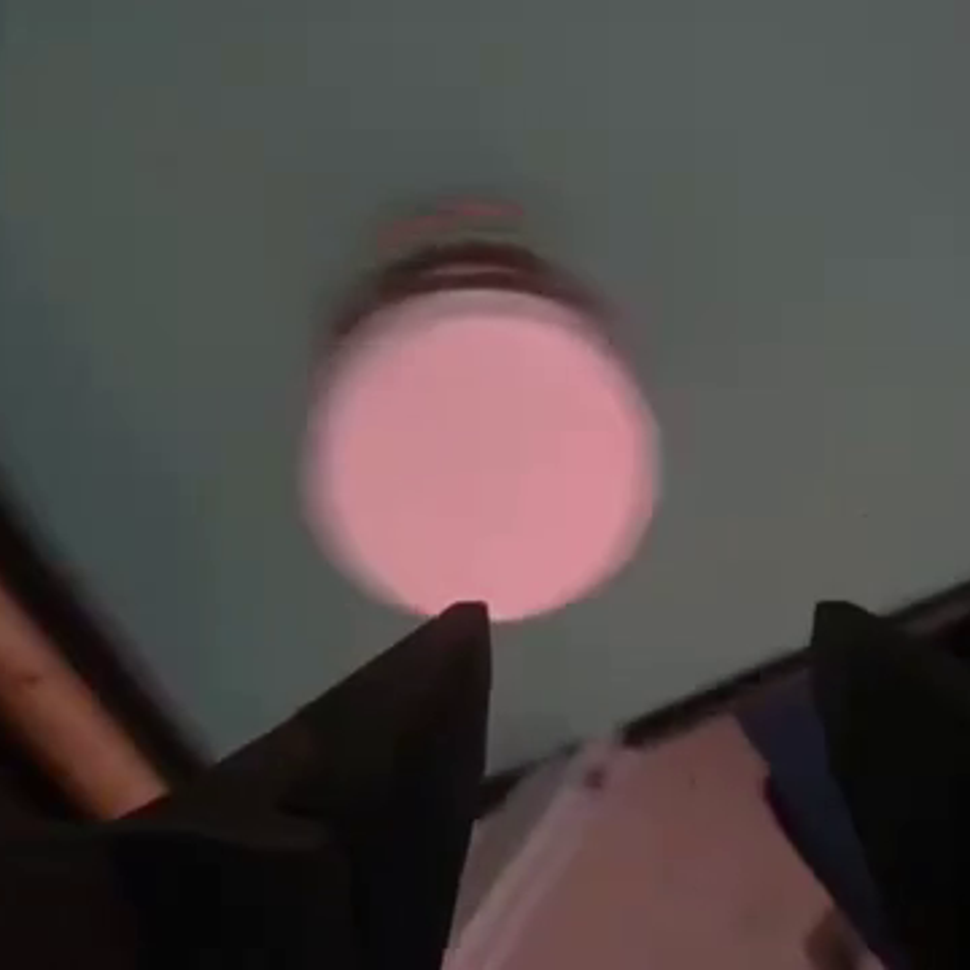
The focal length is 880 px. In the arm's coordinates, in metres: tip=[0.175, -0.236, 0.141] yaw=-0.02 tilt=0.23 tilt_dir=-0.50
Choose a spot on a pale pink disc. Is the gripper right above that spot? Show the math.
Pale pink disc: at (478, 470)
Where the gripper would land: (604, 541)
Offset right in the picture ~ -0.018 m
Offset up in the picture ~ 0.014 m
Picture right, in the arm's axes = (cos(yaw), sin(yaw)) = (cos(-0.02), sin(-0.02)) = (1.000, -0.020)
Picture up, in the arm's axes = (-sin(yaw), cos(yaw)) = (0.020, 1.000)
Move = offset right * picture right + offset up * picture up = -0.018 * (1.000, -0.020) + 0.014 * (0.020, 1.000) = (-0.018, 0.014) m
Target = tip + move = (0.175, -0.236) + (-0.018, 0.014) = (0.157, -0.222) m
Distance to move = sqrt((-0.018)**2 + 0.014**2) = 0.023 m
Lined up (within 0.02 m)? 0.023 >= 0.02, so no
